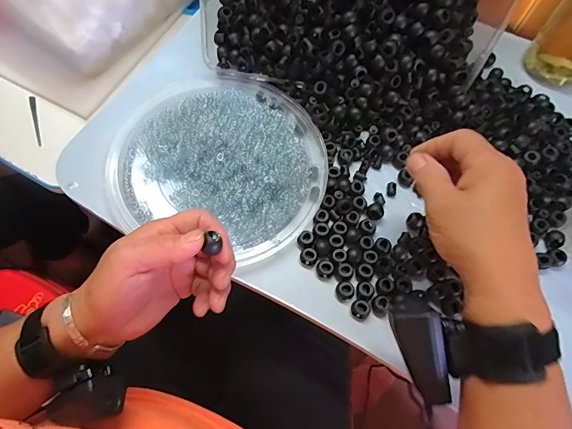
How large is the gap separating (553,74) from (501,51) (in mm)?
68

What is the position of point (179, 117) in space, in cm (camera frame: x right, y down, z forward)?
(-12.2, -10.8, 43.3)

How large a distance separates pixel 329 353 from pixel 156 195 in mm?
277

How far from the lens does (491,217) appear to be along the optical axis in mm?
277

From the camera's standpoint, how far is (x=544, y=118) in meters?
0.476

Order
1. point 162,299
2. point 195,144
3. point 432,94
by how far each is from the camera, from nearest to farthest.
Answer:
point 162,299 → point 195,144 → point 432,94

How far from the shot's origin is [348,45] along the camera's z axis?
17.50 inches

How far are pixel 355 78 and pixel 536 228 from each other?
9.66 inches

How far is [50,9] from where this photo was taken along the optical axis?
18.94 inches

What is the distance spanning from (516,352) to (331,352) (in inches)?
9.85

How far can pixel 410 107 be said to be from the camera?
46.3 centimetres

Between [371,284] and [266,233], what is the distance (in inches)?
4.46

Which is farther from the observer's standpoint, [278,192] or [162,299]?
[278,192]

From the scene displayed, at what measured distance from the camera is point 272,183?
40.4 cm

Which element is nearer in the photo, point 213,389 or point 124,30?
point 213,389

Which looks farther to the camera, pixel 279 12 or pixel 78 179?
pixel 279 12

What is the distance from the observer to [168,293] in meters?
0.310

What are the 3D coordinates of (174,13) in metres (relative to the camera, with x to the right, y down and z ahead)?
(-0.182, -0.321, 0.623)

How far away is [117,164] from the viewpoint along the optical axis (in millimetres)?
421

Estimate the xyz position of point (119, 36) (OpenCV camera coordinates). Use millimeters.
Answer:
(-250, -263, 566)

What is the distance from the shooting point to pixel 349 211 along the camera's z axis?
412mm

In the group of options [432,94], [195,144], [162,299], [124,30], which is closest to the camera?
[162,299]
